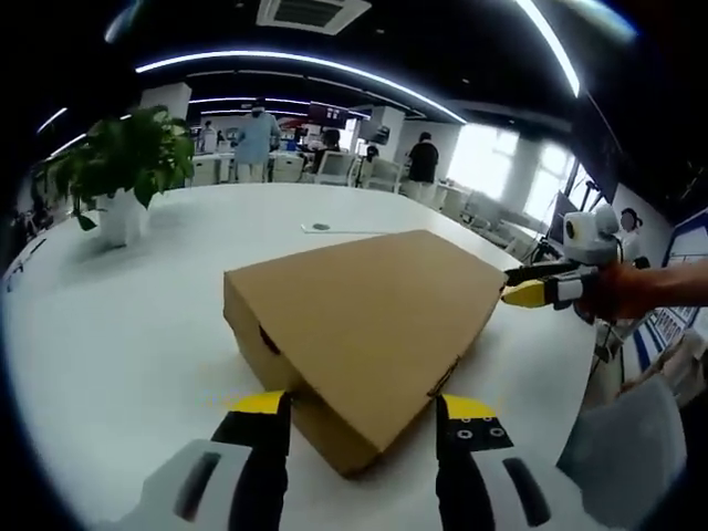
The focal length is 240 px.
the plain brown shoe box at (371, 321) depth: 138 mm.
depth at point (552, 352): 302 mm.
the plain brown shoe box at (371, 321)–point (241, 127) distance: 2794 mm.
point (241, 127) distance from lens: 1829 mm.
